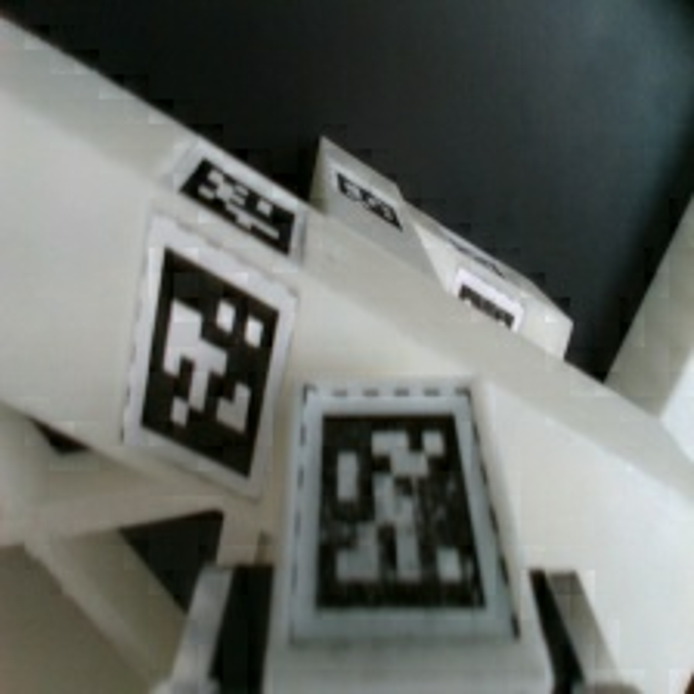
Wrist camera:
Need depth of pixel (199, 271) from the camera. 93 mm
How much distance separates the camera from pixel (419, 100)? 179 mm
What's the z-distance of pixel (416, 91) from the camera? 178 mm
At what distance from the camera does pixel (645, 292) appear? 199 mm
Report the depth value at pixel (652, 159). 189 mm
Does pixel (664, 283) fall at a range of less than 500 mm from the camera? Yes
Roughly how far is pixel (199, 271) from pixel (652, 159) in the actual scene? 176 mm
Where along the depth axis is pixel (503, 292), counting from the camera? 161 mm
